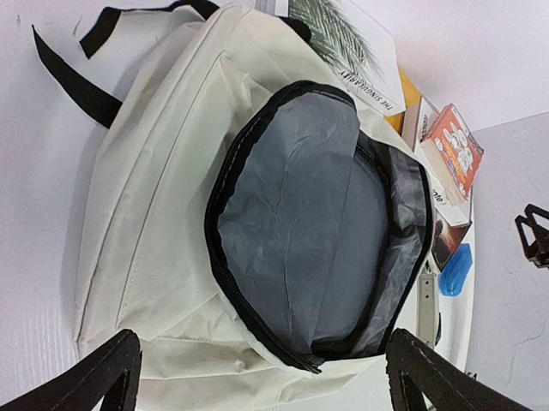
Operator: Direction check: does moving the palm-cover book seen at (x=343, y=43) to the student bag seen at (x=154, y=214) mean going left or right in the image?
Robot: left
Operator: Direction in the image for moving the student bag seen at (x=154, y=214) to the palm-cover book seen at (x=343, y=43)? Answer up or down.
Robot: up
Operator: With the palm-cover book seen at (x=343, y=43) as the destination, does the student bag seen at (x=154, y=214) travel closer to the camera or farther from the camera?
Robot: farther
